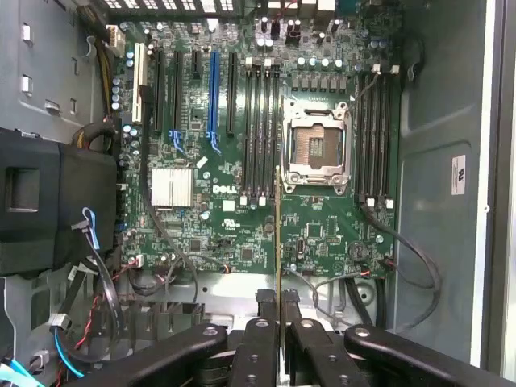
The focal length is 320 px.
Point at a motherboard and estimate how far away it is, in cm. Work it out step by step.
Position in the image: (285, 92)
Endpoints: (121, 135), (397, 140)
Apparent size = sqrt((397 - 121)^2 + (140 - 135)^2) = 276 px
True size: about 30.6 cm
Distance = focal length * true size / apparent size = 320 * 30.6 / 276 = 35.5 cm
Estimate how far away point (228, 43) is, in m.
0.356
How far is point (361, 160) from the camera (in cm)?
35.2
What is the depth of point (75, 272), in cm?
30.4
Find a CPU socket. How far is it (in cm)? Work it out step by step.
Position in the image: (316, 147)
Endpoints: (315, 184), (318, 109)
Apparent size = sqrt((318 - 315)^2 + (184 - 109)^2) = 75 px
True size: about 8.4 cm
Distance = focal length * true size / apparent size = 320 * 8.4 / 75 = 35.8 cm
